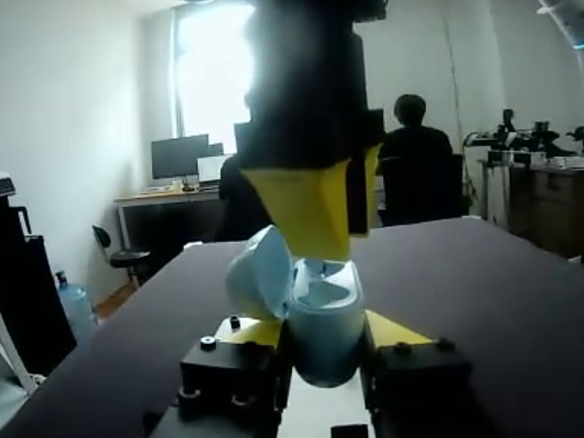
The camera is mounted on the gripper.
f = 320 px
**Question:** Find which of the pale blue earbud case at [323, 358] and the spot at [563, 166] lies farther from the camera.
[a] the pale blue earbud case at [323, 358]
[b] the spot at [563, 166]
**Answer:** b

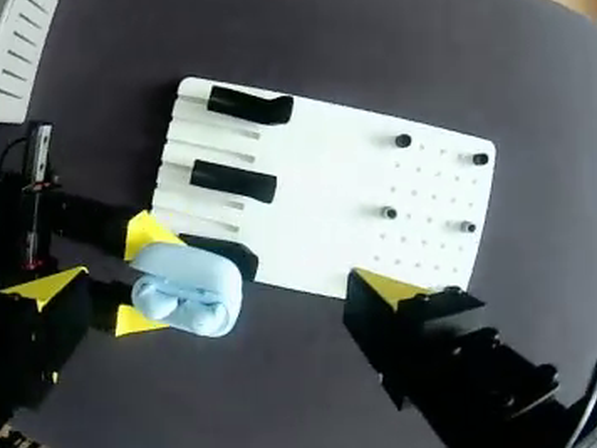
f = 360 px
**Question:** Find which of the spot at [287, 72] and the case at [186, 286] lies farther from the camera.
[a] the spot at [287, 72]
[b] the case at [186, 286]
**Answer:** a

